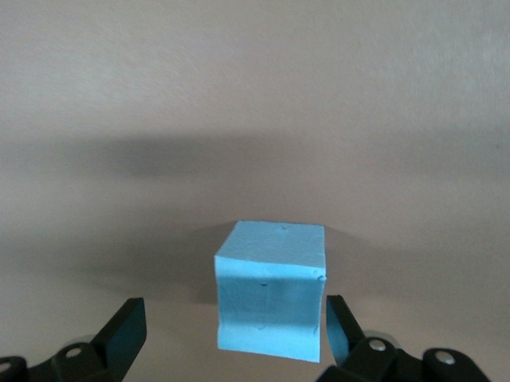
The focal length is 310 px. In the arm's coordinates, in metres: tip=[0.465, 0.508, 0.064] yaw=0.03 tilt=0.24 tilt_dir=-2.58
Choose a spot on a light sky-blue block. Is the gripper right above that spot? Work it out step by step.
Light sky-blue block: pixel (272, 299)
Where the gripper would land: (236, 304)
Error right in the image ~ 0.019 m
Error up in the image ~ 0.005 m
Image right, in the arm's axes = (cos(yaw), sin(yaw)) = (cos(0.03), sin(0.03)) = (1.000, 0.030)
Image up, in the arm's axes = (-sin(yaw), cos(yaw)) = (-0.030, 1.000)
Move = error right * image right + error up * image up = 0.019 * (1.000, 0.030) + 0.005 * (-0.030, 1.000) = (0.019, 0.006) m
Goal = tip + move = (0.465, 0.508) + (0.019, 0.006) = (0.484, 0.514) m
Length of the move = sqrt(0.019**2 + 0.006**2) = 0.01992 m
Lined up (within 0.02 m)? 0.01992 < 0.02, so yes
